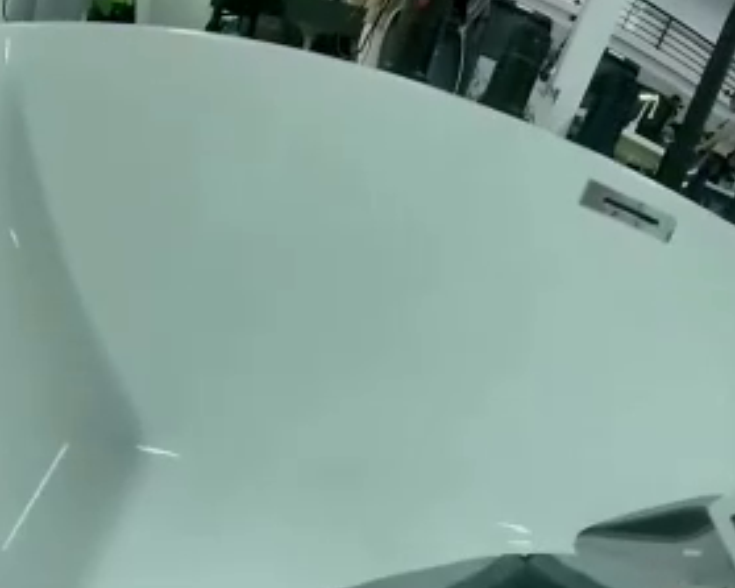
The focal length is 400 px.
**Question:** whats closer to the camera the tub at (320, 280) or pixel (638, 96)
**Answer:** The tub at (320, 280)

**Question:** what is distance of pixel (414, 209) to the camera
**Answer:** About 41.3 cm

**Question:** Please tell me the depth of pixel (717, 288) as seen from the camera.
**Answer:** About 35.5 cm

